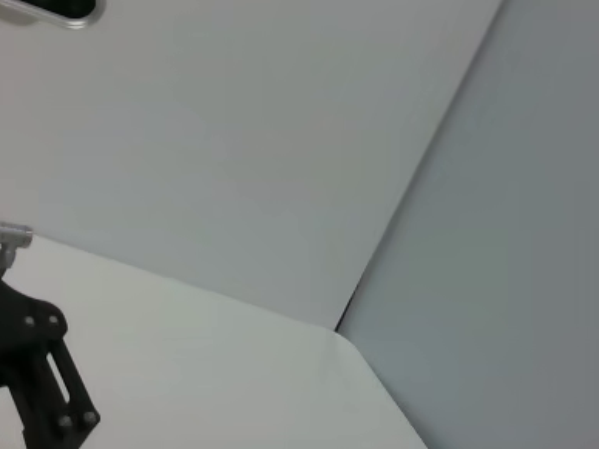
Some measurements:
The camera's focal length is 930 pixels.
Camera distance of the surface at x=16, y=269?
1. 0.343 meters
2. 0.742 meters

2

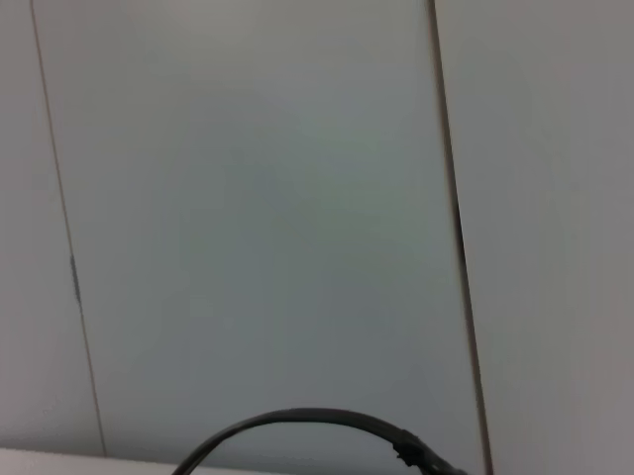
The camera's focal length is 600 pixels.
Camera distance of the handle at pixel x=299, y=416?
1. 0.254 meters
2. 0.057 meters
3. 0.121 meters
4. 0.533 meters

4

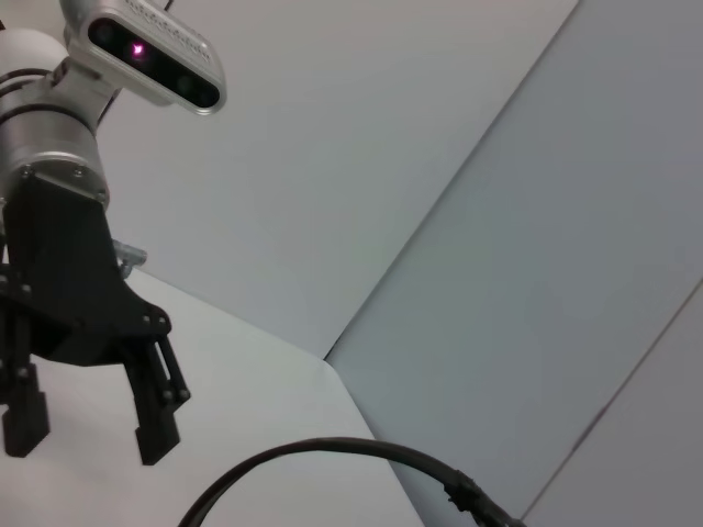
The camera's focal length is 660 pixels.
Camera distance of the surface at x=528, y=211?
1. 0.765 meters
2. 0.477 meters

1

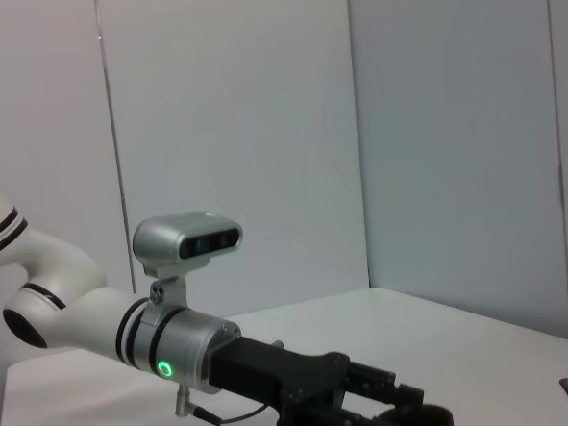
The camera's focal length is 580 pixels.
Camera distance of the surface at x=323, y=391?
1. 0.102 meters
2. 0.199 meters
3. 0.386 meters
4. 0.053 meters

3

